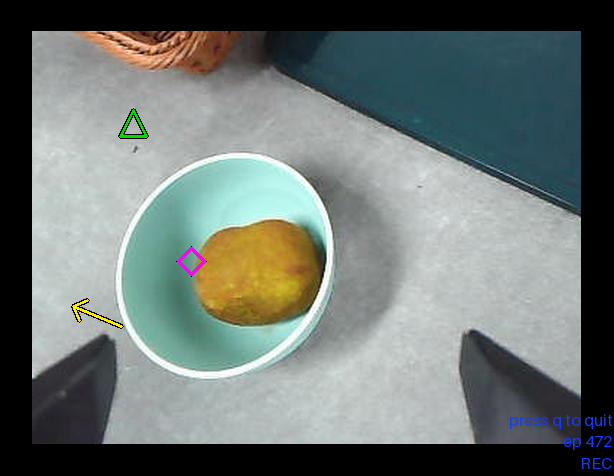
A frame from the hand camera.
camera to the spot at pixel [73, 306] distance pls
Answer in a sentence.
The spot at pixel [73, 306] appears at a camera distance of 41.6 centimetres.

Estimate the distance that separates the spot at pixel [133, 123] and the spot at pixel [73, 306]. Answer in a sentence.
The segment joining the spot at pixel [133, 123] and the spot at pixel [73, 306] has a length of 13.2 centimetres.

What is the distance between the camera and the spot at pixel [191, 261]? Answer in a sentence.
The spot at pixel [191, 261] is at a depth of 38.3 centimetres.

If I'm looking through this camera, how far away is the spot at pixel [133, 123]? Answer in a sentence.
The spot at pixel [133, 123] is at a depth of 45.1 centimetres.

